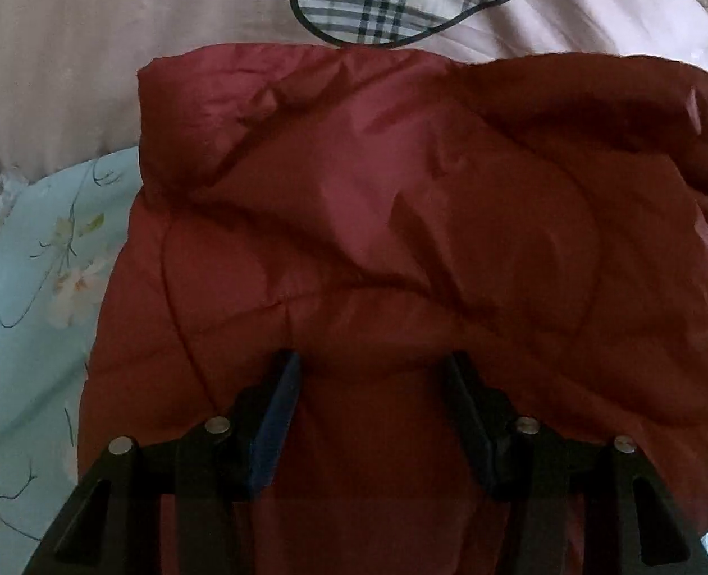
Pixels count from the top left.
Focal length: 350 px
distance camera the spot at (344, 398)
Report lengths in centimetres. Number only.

11.1

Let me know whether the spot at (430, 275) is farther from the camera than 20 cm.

No

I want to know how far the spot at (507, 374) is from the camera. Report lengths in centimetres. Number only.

11.1

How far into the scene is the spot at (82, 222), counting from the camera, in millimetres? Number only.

219

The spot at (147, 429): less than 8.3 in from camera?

Yes

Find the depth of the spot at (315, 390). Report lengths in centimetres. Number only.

11.3

